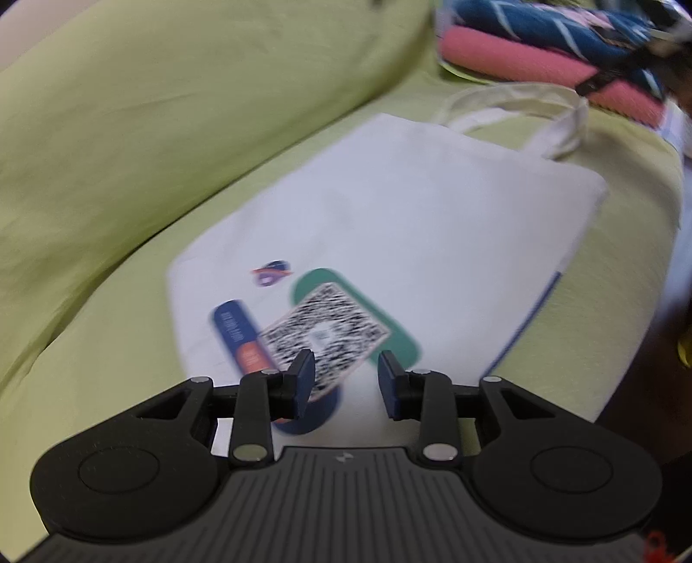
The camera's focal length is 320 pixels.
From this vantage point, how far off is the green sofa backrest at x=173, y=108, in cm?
40 cm
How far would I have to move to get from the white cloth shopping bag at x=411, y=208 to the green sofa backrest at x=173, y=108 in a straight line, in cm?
42 cm
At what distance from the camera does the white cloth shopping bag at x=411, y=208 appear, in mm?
264 mm
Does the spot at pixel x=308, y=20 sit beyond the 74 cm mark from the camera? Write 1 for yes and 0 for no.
0
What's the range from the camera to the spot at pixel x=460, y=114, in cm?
38 cm
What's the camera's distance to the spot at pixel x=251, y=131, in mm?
492 mm
